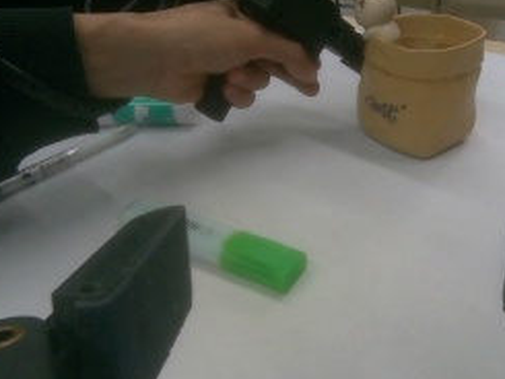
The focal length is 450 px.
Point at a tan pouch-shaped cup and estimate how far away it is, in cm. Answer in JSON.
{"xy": [421, 71], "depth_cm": 27.2}
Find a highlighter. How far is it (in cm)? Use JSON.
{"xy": [244, 254], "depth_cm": 22.9}
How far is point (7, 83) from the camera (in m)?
0.25
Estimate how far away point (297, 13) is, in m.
0.28
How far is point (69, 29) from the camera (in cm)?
25.4
